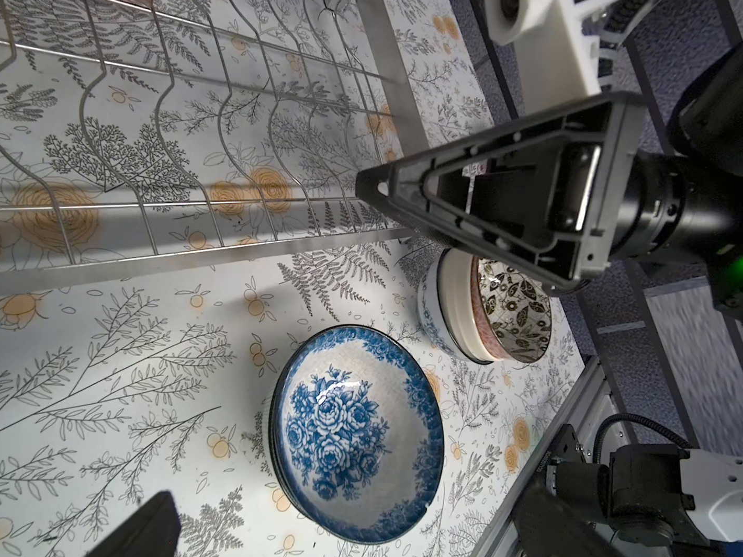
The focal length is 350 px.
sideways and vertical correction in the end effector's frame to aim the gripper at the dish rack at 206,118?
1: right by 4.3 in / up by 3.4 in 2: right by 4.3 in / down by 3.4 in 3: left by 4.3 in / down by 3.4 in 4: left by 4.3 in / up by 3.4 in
4
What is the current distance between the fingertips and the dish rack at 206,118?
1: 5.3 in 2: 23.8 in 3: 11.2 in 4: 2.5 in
3
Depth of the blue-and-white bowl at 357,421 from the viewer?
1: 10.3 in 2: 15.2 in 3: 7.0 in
1
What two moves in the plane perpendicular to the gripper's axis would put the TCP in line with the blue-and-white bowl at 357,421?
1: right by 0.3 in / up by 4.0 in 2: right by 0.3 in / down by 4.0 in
2
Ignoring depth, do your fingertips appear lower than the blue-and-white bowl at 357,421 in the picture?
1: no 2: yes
2
